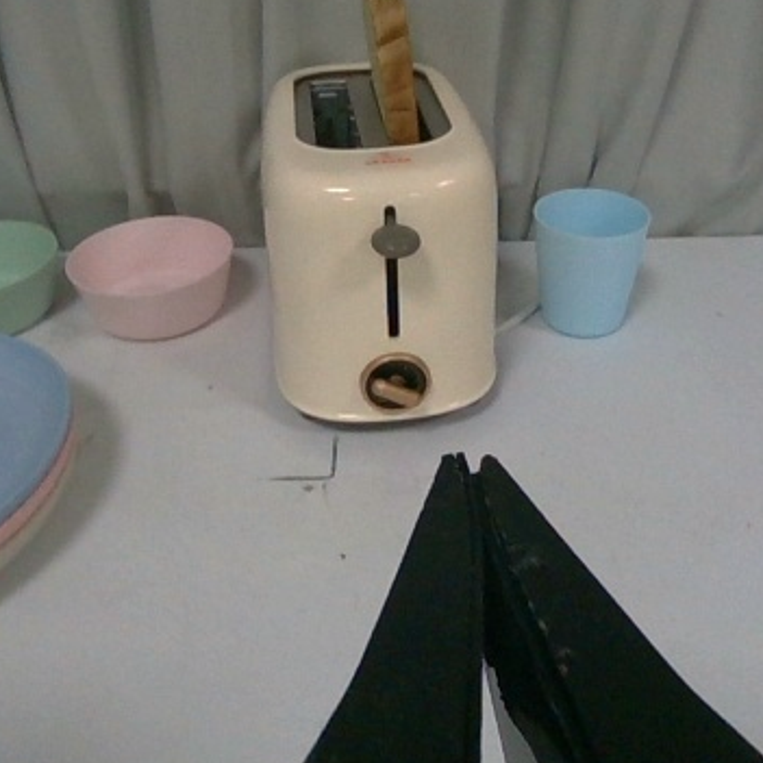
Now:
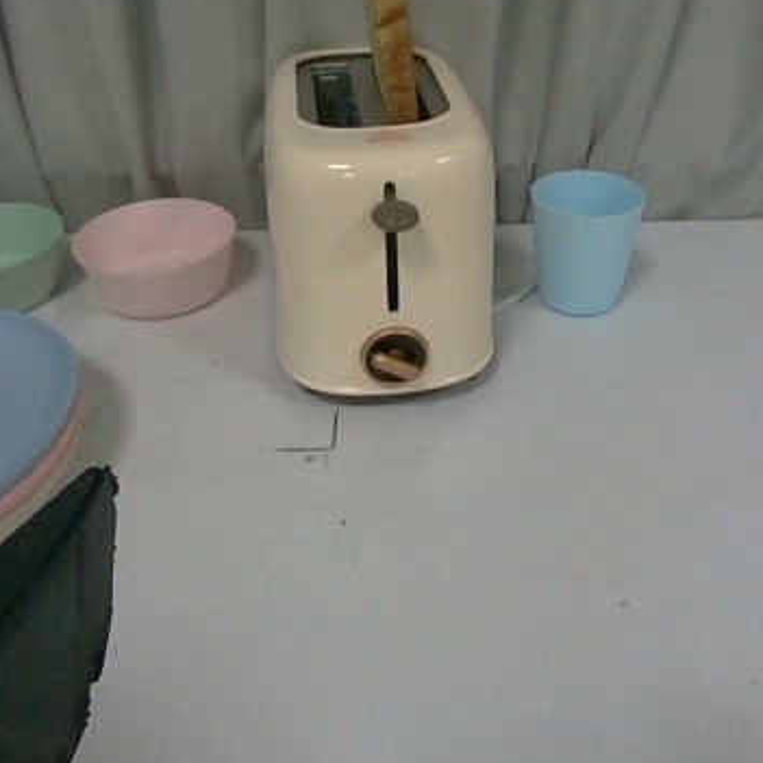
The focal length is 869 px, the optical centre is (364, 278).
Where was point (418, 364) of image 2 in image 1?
[419, 390]
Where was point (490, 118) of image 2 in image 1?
[492, 135]
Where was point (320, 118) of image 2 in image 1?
[318, 137]
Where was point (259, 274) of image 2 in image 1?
[257, 294]
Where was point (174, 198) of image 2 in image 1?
[170, 216]
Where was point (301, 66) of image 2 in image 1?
[298, 83]
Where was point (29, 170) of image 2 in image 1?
[23, 187]
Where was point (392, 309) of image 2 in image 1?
[392, 335]
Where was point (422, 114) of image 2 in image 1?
[423, 133]
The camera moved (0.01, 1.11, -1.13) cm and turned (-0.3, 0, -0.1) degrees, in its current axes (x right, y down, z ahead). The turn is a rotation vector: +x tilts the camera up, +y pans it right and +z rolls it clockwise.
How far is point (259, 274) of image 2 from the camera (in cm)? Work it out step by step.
Same point in image 1: (257, 294)
Lens distortion: small
With the camera's turn undone = (257, 294) rotated by (0.3, 0, 0.1) degrees = (257, 289)
Disparity in y = 289 − 274 = 15 px
Pixels from centre = 289 − 278 = 11 px
Depth = (focal length × move down − pixels from centre × move ahead) / disparity = (869 × 1.11 − 11 × (-1.13)) / 15 = (964.59 − (-12.43)) / 15 = 977.02 / 15 = 65.1 cm
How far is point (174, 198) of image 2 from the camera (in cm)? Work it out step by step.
Same point in image 1: (170, 216)
Lens distortion: small
With the camera's turn undone = (170, 216) rotated by (0.3, 0, 0.1) degrees = (170, 211)
Disparity in y = 211 − 198 = 13 px
Pixels from centre = 211 − 278 = -67 px
Depth = (focal length × move down − pixels from centre × move ahead) / disparity = (869 × 1.11 − (-67) × (-1.13)) / 13 = (964.59 − 75.71) / 13 = 888.88 / 13 = 68.4 cm
